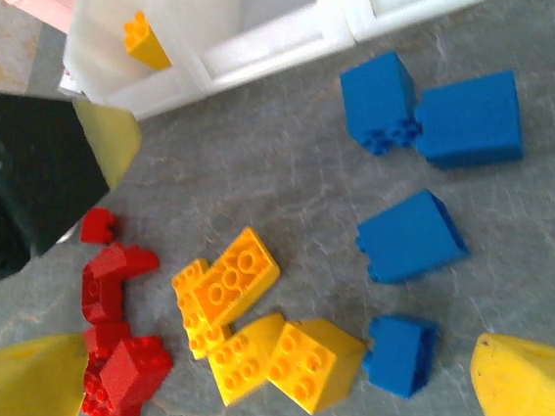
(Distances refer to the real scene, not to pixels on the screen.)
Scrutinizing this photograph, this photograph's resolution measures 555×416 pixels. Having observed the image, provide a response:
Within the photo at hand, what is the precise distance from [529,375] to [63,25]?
19.25 inches

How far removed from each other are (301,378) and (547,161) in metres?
0.15

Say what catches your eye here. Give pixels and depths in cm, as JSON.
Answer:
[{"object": "blue lego", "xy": [401, 354], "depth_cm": 16.7}]

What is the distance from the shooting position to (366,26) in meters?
0.21

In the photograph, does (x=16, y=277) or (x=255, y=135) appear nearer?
(x=255, y=135)

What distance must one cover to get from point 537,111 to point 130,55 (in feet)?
1.02

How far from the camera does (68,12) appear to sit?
1.279 feet

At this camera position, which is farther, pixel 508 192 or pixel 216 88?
pixel 216 88

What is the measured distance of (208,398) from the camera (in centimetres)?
26.6

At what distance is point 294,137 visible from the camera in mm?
264

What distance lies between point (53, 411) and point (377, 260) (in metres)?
0.14

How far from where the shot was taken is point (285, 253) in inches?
9.87

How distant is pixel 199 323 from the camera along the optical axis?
27.0 centimetres

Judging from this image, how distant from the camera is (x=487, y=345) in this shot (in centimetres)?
8.8

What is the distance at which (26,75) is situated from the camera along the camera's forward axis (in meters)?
0.65

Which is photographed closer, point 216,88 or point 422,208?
point 422,208

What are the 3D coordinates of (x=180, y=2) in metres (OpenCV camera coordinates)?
(-0.066, -0.140, 0.259)

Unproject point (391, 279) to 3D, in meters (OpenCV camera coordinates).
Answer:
(0.052, 0.033, 0.176)
